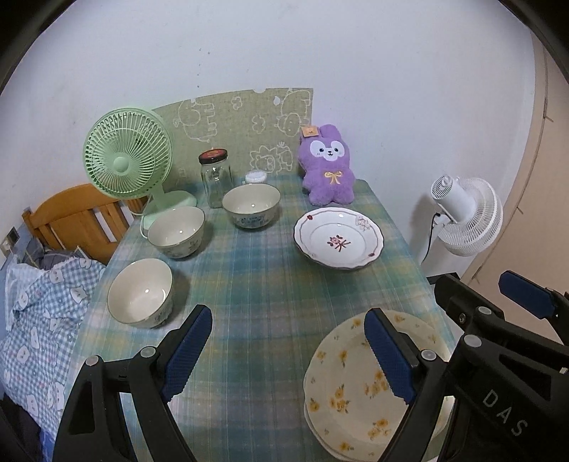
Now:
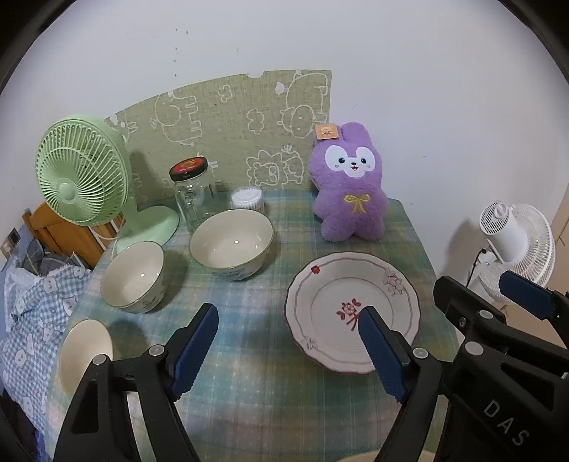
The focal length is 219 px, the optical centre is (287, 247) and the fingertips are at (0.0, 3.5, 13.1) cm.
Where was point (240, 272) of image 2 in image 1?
[261, 217]
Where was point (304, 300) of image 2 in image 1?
[305, 234]
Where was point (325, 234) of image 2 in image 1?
[313, 200]
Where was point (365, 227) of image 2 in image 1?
[340, 194]
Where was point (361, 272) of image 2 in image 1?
[340, 219]
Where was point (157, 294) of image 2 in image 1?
[199, 238]
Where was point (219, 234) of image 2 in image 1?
[240, 200]
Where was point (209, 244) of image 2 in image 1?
[234, 206]
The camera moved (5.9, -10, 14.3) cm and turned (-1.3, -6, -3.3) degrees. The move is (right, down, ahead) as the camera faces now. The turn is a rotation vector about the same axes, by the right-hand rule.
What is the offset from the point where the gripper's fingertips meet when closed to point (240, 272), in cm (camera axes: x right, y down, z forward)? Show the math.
Match in image 1: (261, 217)
Lens distortion: small
Without the rotation = (261, 217) rotated by (1.3, 6, 3.3) degrees = (286, 211)
Parallax in y = 211 - 272 = -61 px
Pixels from centre = 211 - 247 = -36 px
Depth = (focal length · move down - pixels from centre · move ahead) / parallax = (219 · (-10) - (-36) · 14.3) / (-61) = (-2190 - (-514.8)) / (-61) = -1675.2 / (-61) = 27.5 cm
Right of the camera = (x - centre x) · depth / focal length = (240 - 287) · 27.5 / 219 = -5.9 cm
Down from the camera = (y - centre y) · depth / focal length = (272 - 247) · 27.5 / 219 = 3.1 cm
Offset = (right, down, depth) - fingertips = (-5.9, 3.1, 27.5) - (0.0, 3.5, 13.1) = (-5.9, -0.4, 14.4) cm
Between the fingers? no
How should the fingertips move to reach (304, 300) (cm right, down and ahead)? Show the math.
Match in image 1: (305, 234)
Lens distortion: small
Without the rotation = (305, 234) rotated by (1.3, 6, 3.3) degrees = (329, 231)
Parallax in y = 231 - 300 = -69 px
Pixels from centre = 231 - 247 = -16 px
Depth = (focal length · move down - pixels from centre · move ahead) / parallax = (219 · (-10) - (-16) · 14.3) / (-69) = (-2190 - (-228.8)) / (-69) = -1961.2 / (-69) = 28.4 cm
Right of the camera = (x - centre x) · depth / focal length = (304 - 287) · 28.4 / 219 = 2.2 cm
Down from the camera = (y - centre y) · depth / focal length = (300 - 247) · 28.4 / 219 = 6.9 cm
Offset = (right, down, depth) - fingertips = (2.2, 6.9, 28.4) - (0.0, 3.5, 13.1) = (2.2, 3.4, 15.3) cm
Between the fingers? no
